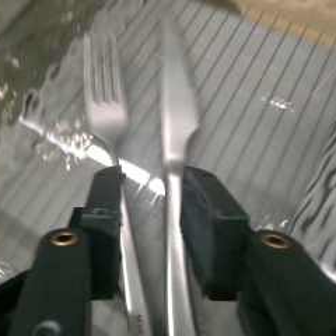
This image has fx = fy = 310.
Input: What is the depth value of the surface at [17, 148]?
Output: It's about 16.9 cm away.
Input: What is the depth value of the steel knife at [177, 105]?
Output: It's about 19.2 cm away.
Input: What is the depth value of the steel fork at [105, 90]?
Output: It's about 18.7 cm away.
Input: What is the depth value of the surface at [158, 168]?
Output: It's about 17.9 cm away.
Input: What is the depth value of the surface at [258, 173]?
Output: It's about 18.1 cm away.
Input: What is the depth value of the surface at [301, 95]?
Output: It's about 20.0 cm away.
